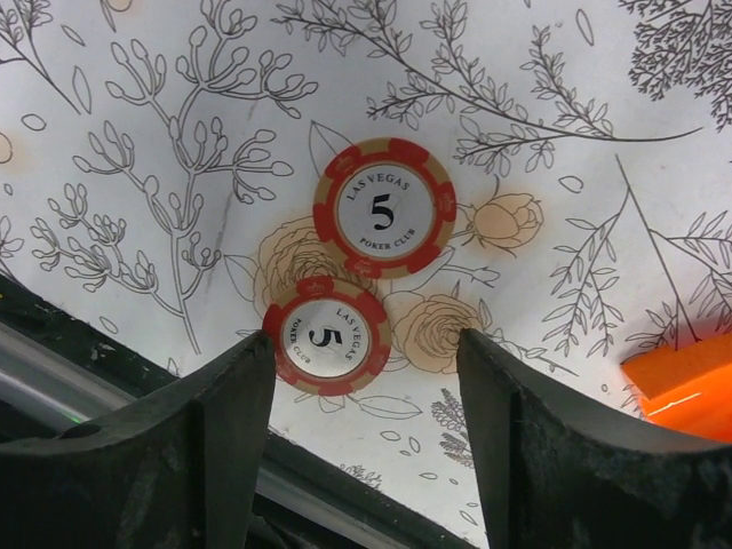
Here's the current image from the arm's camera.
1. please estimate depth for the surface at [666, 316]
The surface at [666, 316] sits about 14.8 cm away.
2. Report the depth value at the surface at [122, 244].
14.6 cm from the camera.
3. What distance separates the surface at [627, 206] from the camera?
Depth: 13.7 cm.
